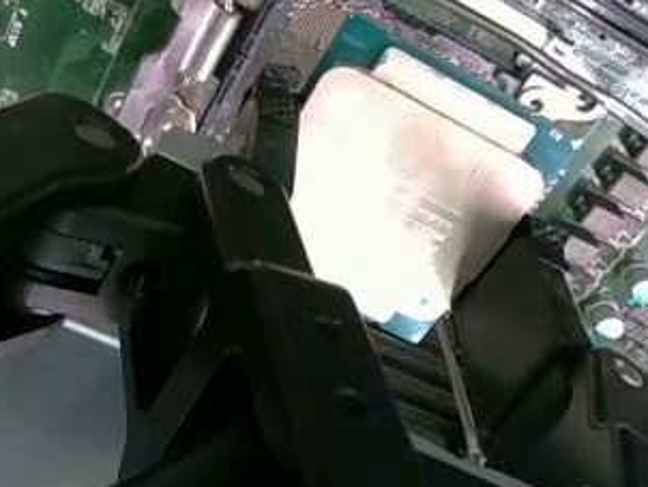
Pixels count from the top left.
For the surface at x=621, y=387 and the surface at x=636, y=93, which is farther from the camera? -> the surface at x=636, y=93
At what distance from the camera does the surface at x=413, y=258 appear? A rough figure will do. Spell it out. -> fifteen centimetres
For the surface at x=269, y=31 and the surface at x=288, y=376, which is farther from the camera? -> the surface at x=269, y=31
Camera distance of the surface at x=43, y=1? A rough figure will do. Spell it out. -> nineteen centimetres
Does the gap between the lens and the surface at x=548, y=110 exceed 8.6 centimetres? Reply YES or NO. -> YES
